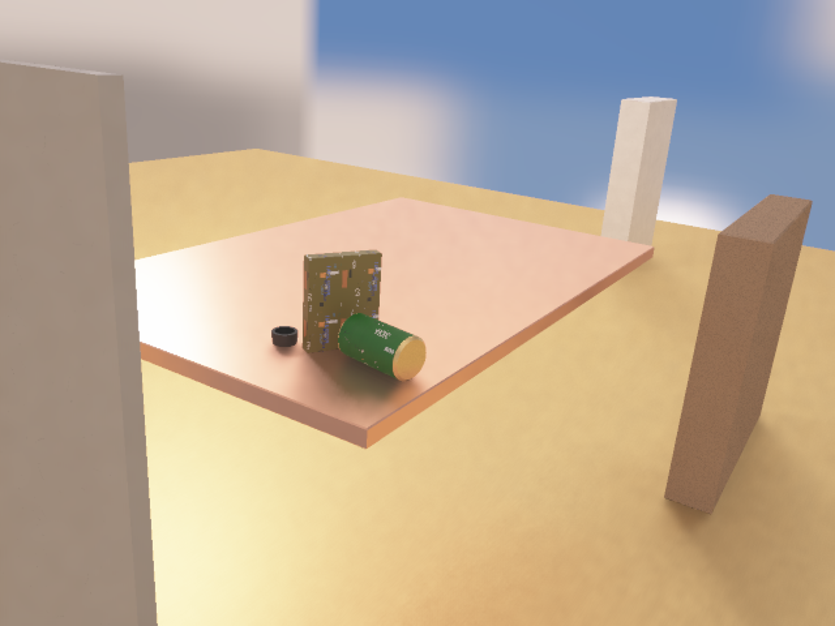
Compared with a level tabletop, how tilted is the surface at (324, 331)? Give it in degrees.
90°
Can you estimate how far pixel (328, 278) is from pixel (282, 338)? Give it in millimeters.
120 mm
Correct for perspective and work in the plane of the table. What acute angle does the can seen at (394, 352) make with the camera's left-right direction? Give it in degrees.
44°
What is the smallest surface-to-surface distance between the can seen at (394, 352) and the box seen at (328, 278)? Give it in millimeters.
14 mm
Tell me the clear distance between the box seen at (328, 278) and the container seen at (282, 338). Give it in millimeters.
15 mm
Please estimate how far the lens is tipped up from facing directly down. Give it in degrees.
70°
